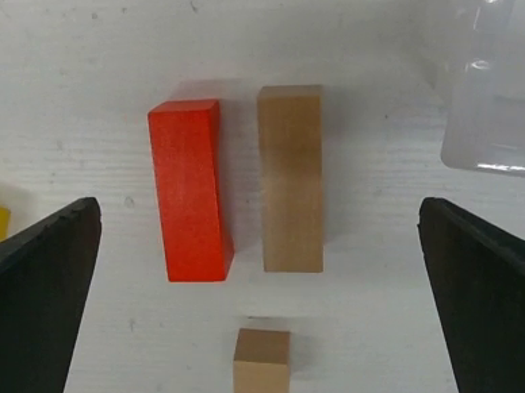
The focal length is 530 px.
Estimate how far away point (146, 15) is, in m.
0.22
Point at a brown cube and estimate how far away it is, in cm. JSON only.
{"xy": [264, 368], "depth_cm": 23.5}
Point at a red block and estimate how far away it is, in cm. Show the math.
Pixel: (191, 189)
Opposite edges: (157, 194), (219, 189)
Apparent span = sqrt((219 - 157)^2 + (194 - 189)^2) = 62 px
Physical span: about 2.6 cm
Depth = focal length * physical span / apparent span = 530 * 2.6 / 62 = 22.2 cm
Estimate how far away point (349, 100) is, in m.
0.23
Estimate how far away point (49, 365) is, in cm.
11.2
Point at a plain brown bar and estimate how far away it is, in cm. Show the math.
Pixel: (291, 178)
Opposite edges: (289, 87), (291, 272)
Apparent span = sqrt((291 - 289)^2 + (272 - 87)^2) = 185 px
Physical span: about 7.6 cm
Depth = focal length * physical span / apparent span = 530 * 7.6 / 185 = 21.8 cm
